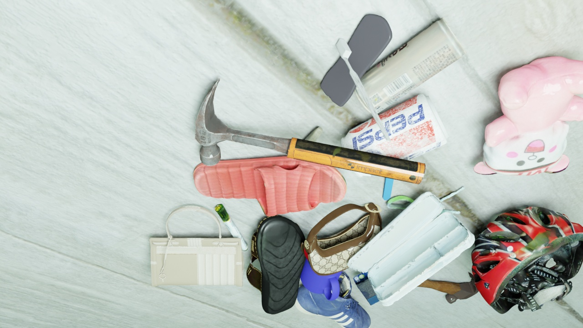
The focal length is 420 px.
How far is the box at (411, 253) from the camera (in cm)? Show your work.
Opposite edges: (354, 270), (463, 187)
Real size parallel to the image plane ≈ 24.9 cm
Apparent size = √((463 − 354)² + (270 − 187)²) = 137 px
Depth = focal length × real size ÷ apparent size = 420 × 24.9 ÷ 137 = 76.3 cm
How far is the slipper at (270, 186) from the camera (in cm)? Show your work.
Opposite edges: (198, 191), (345, 181)
Real size parallel to the image plane ≈ 23.3 cm
Apparent size = √((345 − 198)² + (191 − 181)²) = 147 px
Depth = focal length × real size ÷ apparent size = 420 × 23.3 ÷ 147 = 66.6 cm
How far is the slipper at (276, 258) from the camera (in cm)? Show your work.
Opposite edges: (282, 216), (268, 313)
Real size parallel to the image plane ≈ 19.8 cm
Apparent size = √((282 − 268)² + (313 − 216)²) = 98 px
Depth = focal length × real size ÷ apparent size = 420 × 19.8 ÷ 98 = 84.9 cm
